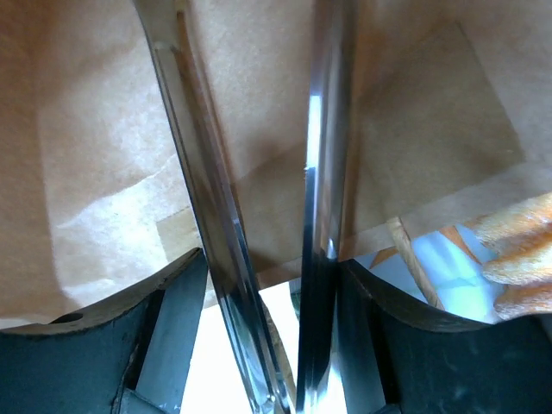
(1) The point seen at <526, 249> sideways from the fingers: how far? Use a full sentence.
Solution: Measured sideways from the fingers, the position of the point seen at <526, 249> is 8.5 cm right.
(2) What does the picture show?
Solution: Two long shiny metallic strips between dark gripper fingers, in front of brown paper, with some golden-brown rounded shapes at the right edge.
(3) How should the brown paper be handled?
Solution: Gently, to avoid tearing it.
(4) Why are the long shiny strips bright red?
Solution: They aren't red; they are a silvery metallic colour.
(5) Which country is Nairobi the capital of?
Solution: Kenya
